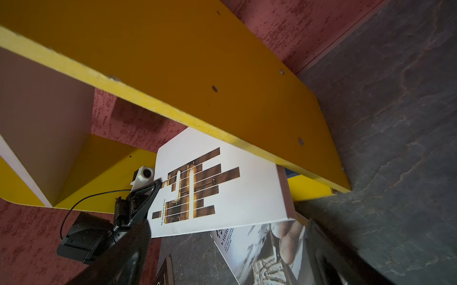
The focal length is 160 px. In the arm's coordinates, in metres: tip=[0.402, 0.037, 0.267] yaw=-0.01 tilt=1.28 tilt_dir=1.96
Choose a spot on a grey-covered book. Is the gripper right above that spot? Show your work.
Grey-covered book: pixel (259, 251)
Where the gripper would land: (373, 250)
Error right in the image: about -0.162 m
Error up in the image: about 0.002 m
Image right, in the arm's axes = (cos(yaw), sin(yaw)) = (cos(-0.01), sin(-0.01)) = (1.000, -0.010)
Image up, in the arm's axes = (-sin(yaw), cos(yaw)) = (0.010, 1.000)
Move = error right * image right + error up * image up = -0.162 * (1.000, -0.010) + 0.002 * (0.010, 1.000) = (-0.162, 0.004) m
New position = tip + move = (0.402, 0.037) + (-0.162, 0.004) = (0.240, 0.041) m
Distance to move = sqrt((-0.162)^2 + 0.004^2) = 0.162 m
Lined up (within 0.02 m)? 0.162 >= 0.02, so no
